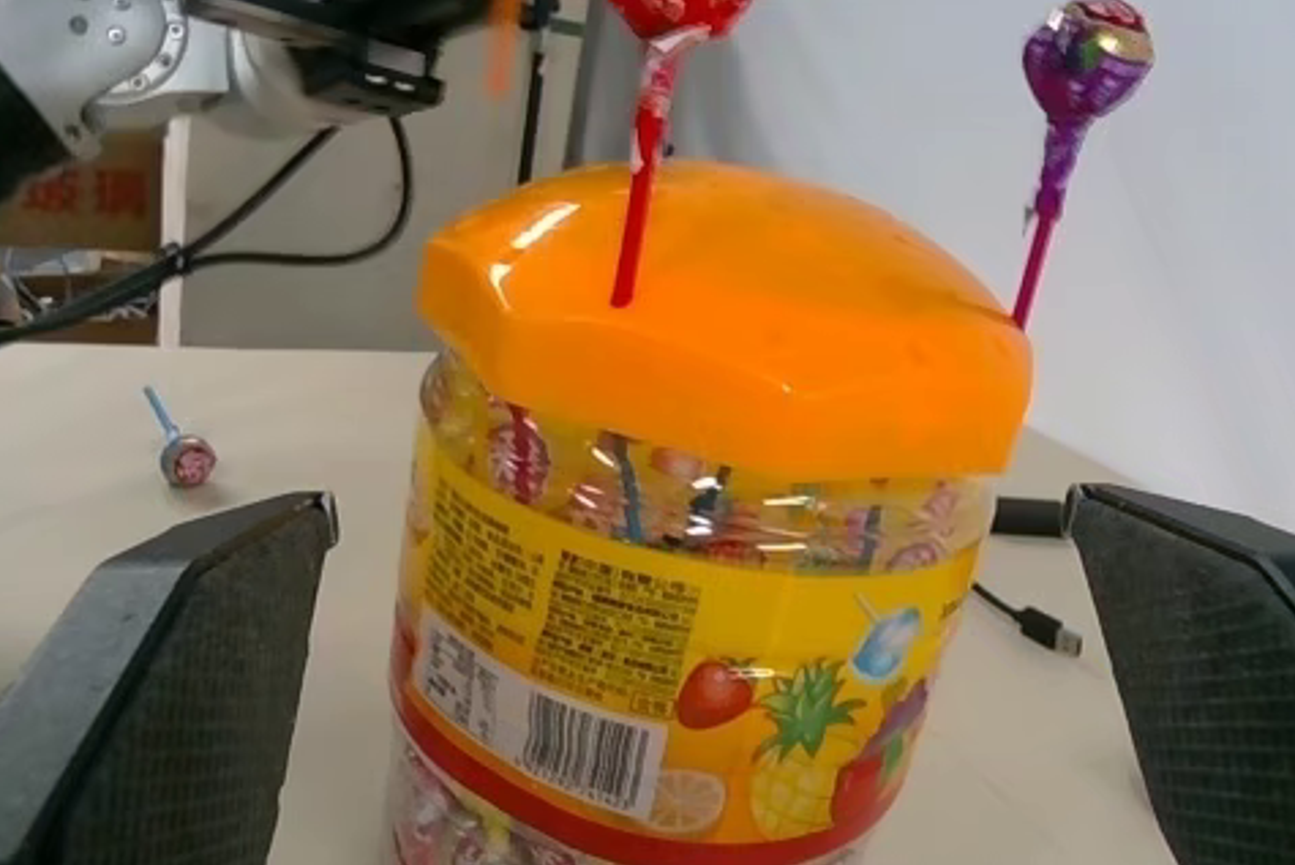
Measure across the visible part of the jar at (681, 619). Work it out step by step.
Real size ≈ 12.3 cm
Edge pixels: (399, 597), (948, 641)
Size in the image = sqrt((948 - 399)^2 + (641 - 597)^2) = 551 px
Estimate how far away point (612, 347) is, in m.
0.200
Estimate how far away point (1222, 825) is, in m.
0.076
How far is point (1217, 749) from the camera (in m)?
0.077
